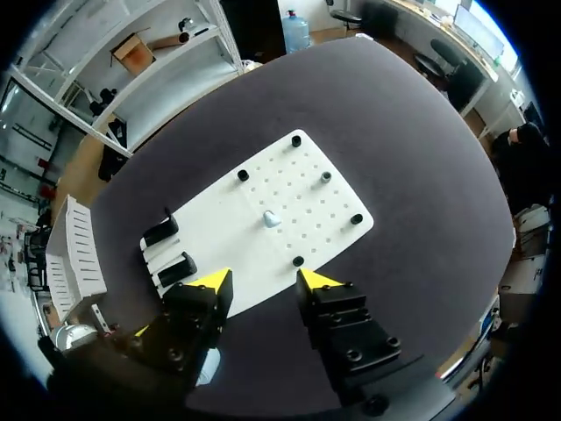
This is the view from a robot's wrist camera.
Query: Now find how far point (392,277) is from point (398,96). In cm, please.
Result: 31 centimeters
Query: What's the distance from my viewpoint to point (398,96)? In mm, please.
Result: 233 millimeters
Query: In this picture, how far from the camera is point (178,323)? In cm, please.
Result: 6 centimeters
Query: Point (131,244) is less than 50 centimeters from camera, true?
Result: yes
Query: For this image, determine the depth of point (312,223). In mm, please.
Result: 205 millimeters
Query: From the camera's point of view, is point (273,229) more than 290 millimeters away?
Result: no
